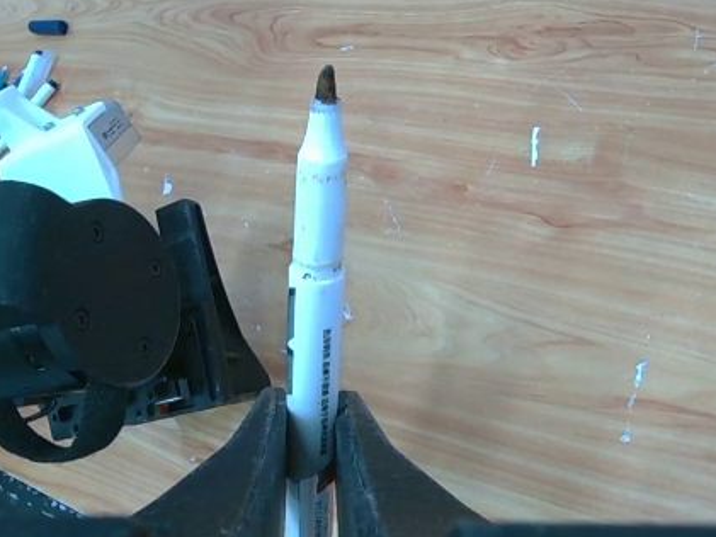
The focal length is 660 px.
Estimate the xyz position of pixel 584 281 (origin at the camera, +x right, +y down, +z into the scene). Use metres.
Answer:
(0.118, 0.007, 0.353)

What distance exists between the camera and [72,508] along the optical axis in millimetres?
398

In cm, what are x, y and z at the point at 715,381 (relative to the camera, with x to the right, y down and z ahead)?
(16.7, 5.3, 31.4)

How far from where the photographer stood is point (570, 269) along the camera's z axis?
1.174 ft

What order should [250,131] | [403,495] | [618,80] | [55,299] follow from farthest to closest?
[250,131] > [618,80] > [55,299] > [403,495]

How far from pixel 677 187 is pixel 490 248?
0.326 ft

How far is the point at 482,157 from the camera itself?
40.1cm

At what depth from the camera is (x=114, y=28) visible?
1.849 feet

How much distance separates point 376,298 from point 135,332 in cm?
20.6

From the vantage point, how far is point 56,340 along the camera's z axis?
0.561 ft

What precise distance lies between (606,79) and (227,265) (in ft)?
0.833

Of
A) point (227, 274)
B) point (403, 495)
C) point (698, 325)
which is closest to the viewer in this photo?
point (403, 495)

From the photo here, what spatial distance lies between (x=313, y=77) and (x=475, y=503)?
0.302 meters

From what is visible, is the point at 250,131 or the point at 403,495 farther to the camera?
the point at 250,131

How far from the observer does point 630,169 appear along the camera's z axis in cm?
36.9

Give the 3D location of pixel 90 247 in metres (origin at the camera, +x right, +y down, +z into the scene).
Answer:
(-0.076, -0.006, 0.184)

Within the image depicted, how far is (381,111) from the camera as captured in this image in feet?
1.439

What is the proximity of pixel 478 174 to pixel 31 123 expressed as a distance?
0.795 feet

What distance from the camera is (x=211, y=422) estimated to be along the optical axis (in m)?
0.390

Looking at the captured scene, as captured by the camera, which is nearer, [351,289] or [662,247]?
[662,247]

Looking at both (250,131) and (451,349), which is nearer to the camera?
(451,349)

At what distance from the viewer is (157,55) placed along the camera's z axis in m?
0.532
